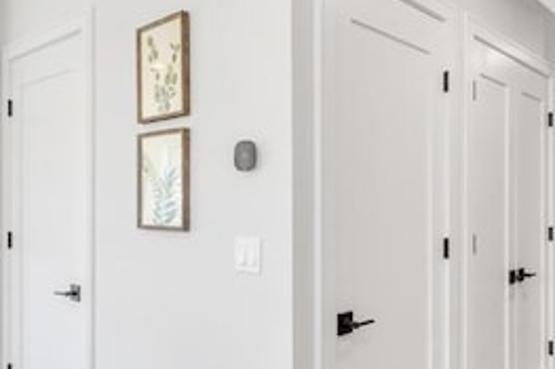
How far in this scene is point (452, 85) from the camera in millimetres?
2596

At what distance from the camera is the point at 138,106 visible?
7.76ft

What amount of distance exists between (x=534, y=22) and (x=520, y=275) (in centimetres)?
152

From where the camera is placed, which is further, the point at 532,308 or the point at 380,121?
the point at 532,308

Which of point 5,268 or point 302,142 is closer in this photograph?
point 302,142

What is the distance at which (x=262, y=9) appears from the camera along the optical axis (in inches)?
73.8

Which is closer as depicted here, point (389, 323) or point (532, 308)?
point (389, 323)

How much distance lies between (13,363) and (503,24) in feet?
10.6

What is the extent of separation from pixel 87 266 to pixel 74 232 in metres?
0.30

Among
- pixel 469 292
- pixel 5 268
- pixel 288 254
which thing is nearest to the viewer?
pixel 288 254

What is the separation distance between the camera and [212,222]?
6.68 ft

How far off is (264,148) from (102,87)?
1.07 meters

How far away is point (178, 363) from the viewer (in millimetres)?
2143

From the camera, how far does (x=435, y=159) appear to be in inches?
97.7

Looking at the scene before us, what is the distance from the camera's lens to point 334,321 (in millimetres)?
1910

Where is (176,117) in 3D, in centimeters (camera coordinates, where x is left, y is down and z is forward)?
(37, -24, 217)

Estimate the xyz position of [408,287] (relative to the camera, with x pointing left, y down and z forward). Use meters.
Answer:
(-0.52, 0.42, 2.31)

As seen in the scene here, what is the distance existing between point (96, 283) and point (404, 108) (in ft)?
4.93

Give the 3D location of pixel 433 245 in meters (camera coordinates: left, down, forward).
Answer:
(-0.66, 0.26, 2.46)

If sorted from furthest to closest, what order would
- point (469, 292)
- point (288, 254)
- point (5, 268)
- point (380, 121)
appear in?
1. point (5, 268)
2. point (469, 292)
3. point (380, 121)
4. point (288, 254)

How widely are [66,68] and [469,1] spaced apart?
6.42 ft

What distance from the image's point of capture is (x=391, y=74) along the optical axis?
2.24 meters

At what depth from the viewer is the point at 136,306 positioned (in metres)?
2.34
